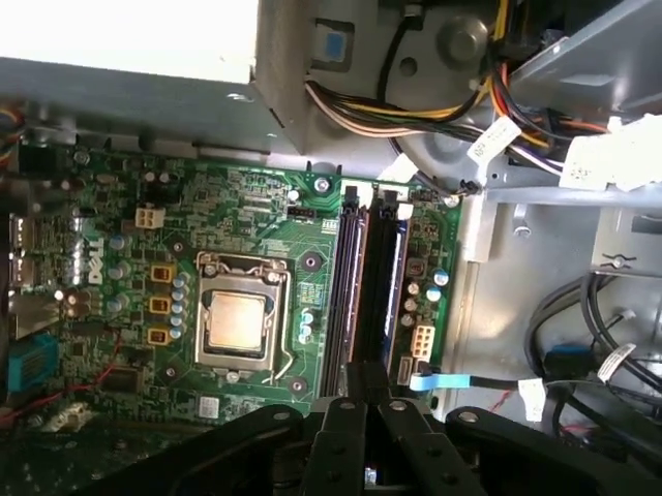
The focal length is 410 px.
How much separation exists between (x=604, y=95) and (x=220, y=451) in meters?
0.208

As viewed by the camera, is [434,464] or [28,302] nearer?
[434,464]

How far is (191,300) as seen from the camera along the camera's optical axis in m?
0.230

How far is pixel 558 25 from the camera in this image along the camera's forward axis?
0.147m

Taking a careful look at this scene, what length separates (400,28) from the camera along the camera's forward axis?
22.1 cm

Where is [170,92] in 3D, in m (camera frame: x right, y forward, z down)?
(-0.039, 0.098, -0.039)

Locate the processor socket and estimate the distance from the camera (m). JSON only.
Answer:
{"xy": [237, 320], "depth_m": 0.229}

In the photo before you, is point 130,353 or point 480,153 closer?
point 480,153

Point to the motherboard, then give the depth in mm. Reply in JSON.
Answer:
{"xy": [124, 206], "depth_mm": 225}

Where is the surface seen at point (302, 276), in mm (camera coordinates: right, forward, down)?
(-16, 232, 14)

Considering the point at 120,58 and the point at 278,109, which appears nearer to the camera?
the point at 120,58

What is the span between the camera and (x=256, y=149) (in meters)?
0.224

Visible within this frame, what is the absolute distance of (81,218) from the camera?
22.6 cm

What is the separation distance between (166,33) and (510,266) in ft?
0.741

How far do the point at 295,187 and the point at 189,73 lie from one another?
0.143 metres

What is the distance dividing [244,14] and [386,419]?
10.2 centimetres

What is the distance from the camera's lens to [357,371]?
0.149 meters

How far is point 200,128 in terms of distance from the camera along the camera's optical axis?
16.4 centimetres

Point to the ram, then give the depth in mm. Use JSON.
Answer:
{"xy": [390, 279], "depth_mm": 210}

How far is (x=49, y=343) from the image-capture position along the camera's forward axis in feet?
0.755
